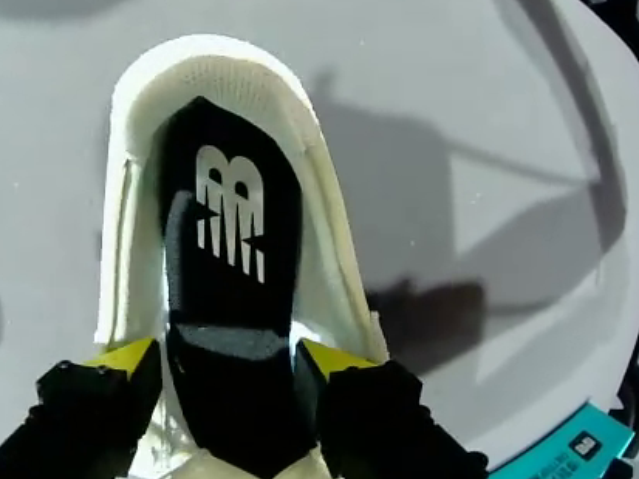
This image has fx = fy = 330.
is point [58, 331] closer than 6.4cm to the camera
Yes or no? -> No
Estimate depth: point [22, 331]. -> About 14.6cm
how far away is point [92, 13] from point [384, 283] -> About 26.0cm
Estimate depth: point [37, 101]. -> About 13.2cm
